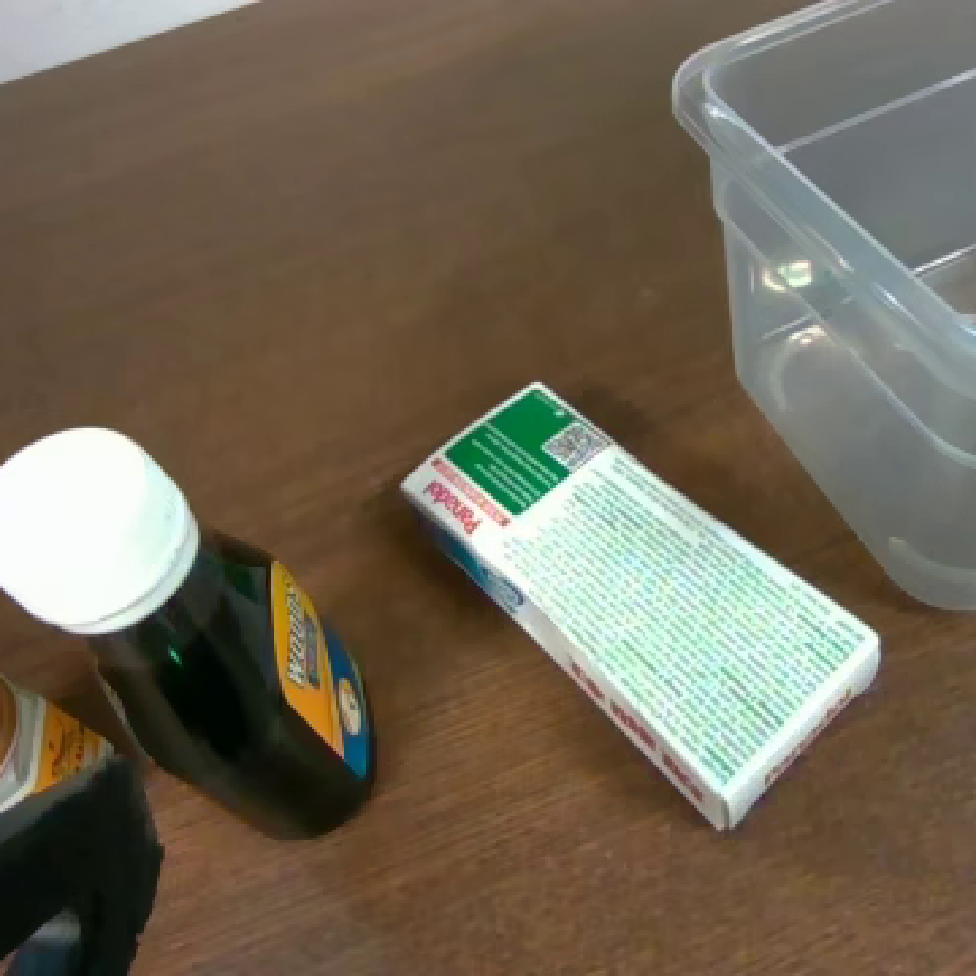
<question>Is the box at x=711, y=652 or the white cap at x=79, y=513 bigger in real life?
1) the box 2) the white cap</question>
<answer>1</answer>
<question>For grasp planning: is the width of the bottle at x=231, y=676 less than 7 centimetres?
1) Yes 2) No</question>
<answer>1</answer>
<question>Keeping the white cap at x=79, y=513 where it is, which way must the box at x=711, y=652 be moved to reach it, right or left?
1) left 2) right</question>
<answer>1</answer>
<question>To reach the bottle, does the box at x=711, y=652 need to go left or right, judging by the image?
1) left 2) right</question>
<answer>1</answer>
